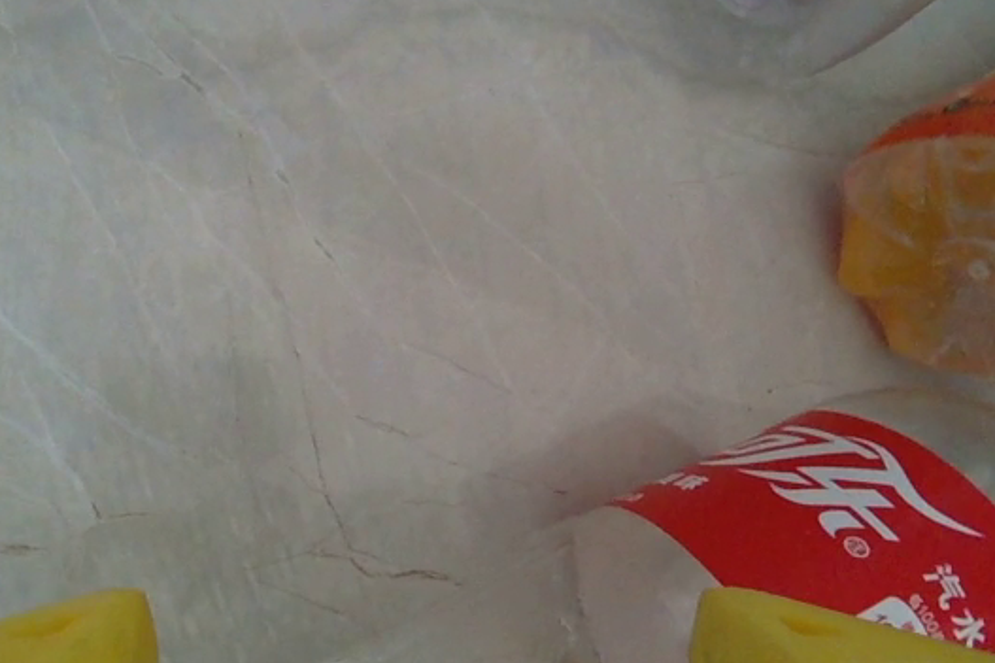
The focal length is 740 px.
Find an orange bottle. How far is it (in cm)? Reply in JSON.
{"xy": [939, 195], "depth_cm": 14.6}
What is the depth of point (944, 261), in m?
0.151
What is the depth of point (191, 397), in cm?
13.3
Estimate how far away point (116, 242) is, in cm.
13.2
